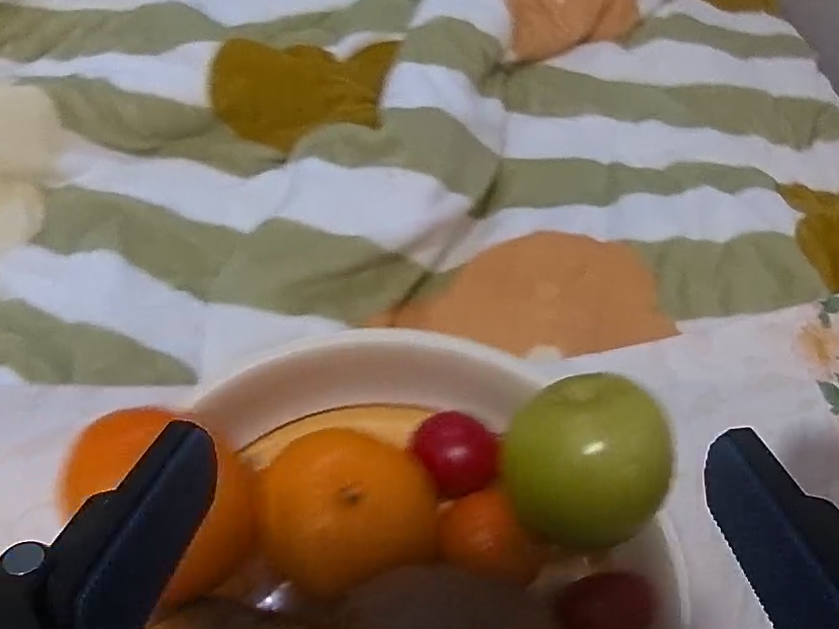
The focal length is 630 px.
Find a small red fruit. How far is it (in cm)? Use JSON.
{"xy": [459, 451], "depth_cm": 20.1}
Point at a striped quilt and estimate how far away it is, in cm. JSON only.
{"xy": [201, 104], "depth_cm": 52.3}
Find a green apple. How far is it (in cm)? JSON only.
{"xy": [588, 456], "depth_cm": 16.4}
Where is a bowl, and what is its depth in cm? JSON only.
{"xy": [347, 369], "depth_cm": 22.0}
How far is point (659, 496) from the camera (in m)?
0.171
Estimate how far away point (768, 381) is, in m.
0.277
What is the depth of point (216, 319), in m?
0.409
